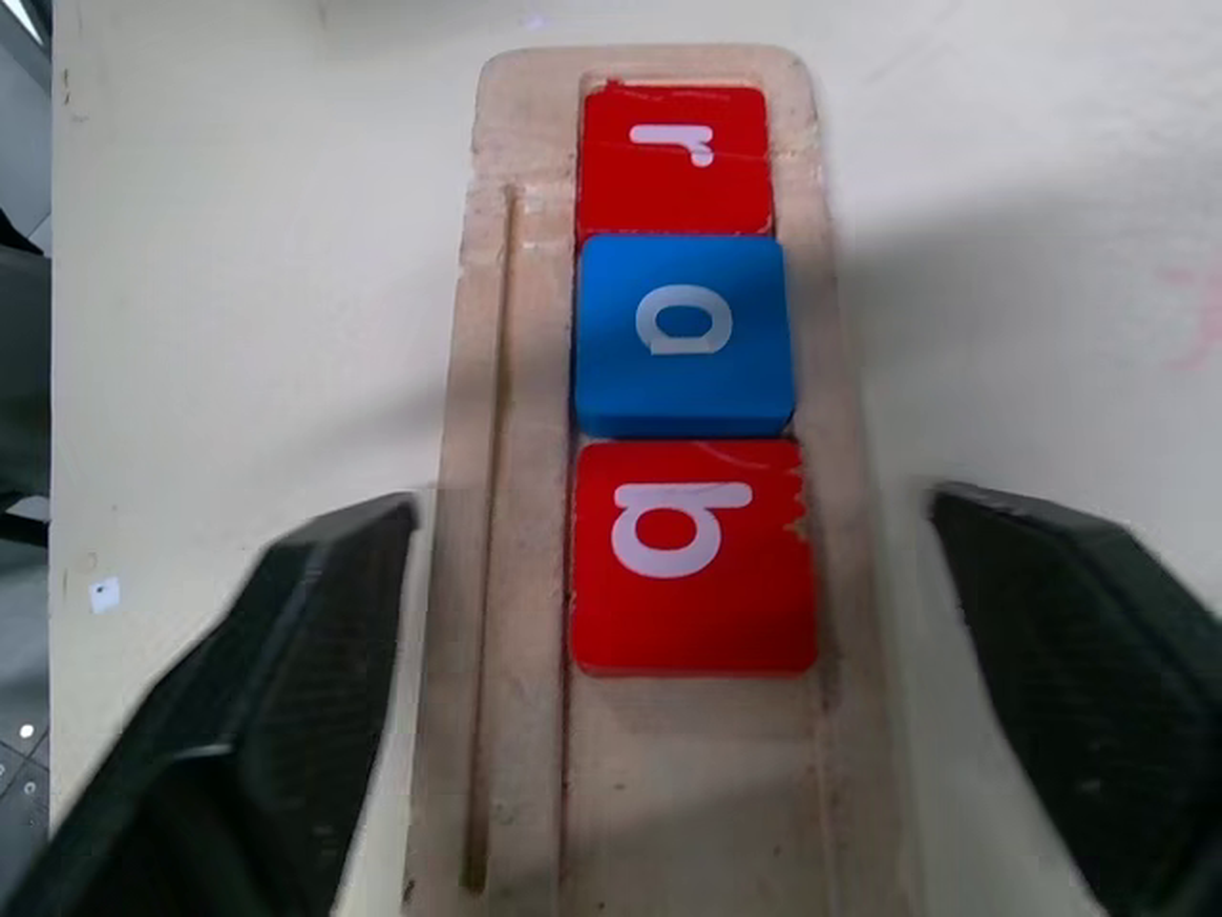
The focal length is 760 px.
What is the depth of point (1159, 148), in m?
0.132
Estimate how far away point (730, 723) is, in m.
0.096
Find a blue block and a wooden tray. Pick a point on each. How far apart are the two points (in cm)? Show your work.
Blue block: pixel (684, 358), depth ≈ 10.9 cm
Wooden tray: pixel (575, 793), depth ≈ 9.4 cm
Offset across the image ≈ 5.8 cm
Depth offset = 10.9 - 9.4 = 1.5 cm
Straight-line distance = sqrt(offset across the image^2 + depth offset^2) = sqrt(5.8^2 + 1.5^2) = 6.0 cm
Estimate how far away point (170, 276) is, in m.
0.130
